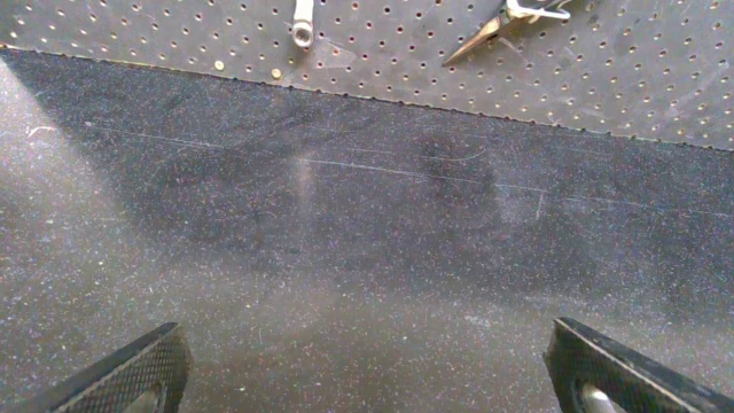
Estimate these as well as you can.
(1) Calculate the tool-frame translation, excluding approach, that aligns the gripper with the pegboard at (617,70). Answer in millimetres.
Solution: Shift 206 millimetres right and 38 millimetres up.
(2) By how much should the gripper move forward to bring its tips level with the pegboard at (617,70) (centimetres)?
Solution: 28.2 centimetres more.
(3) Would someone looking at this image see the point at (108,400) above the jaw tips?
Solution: No.
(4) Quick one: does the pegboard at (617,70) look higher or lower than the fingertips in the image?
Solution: The pegboard at (617,70) is higher in the image.
